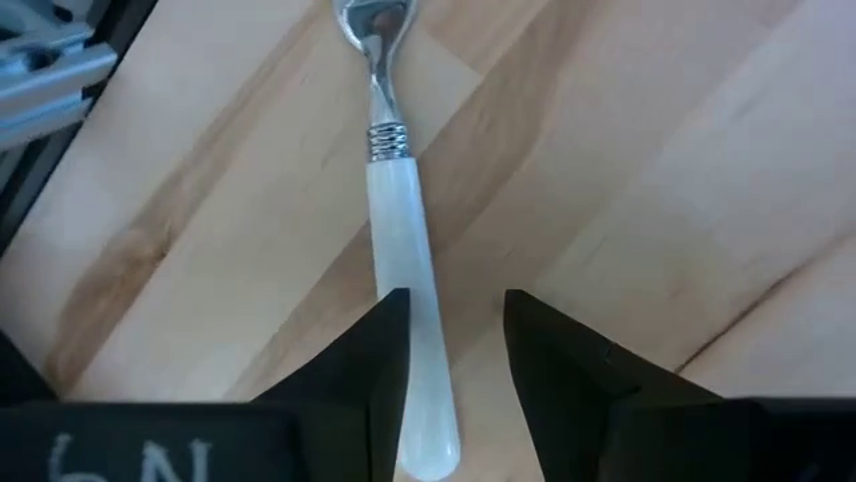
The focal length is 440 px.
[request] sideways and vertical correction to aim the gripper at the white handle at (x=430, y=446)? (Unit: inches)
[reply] Approximately 0.4 in left and 1.2 in down.
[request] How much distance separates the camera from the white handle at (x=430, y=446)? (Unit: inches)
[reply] The camera is 4.3 in from the white handle at (x=430, y=446).
